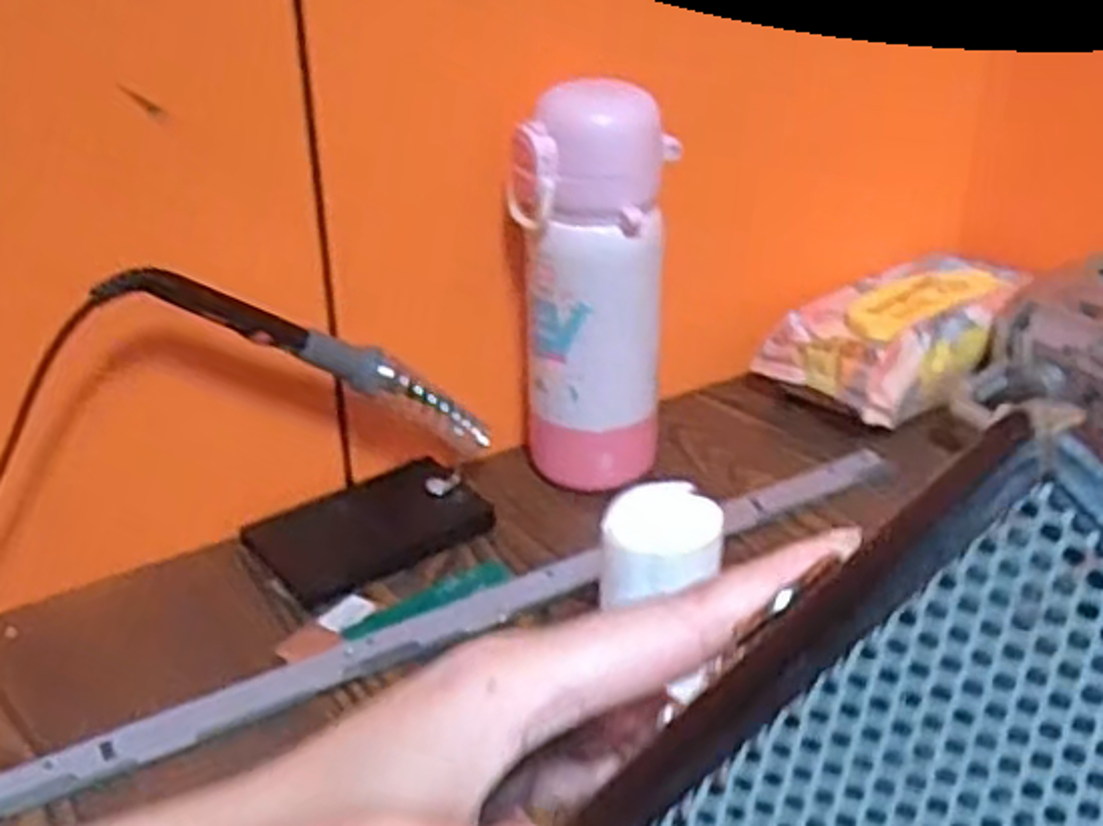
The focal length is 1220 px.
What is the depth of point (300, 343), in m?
0.558
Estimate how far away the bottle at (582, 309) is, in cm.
63.1
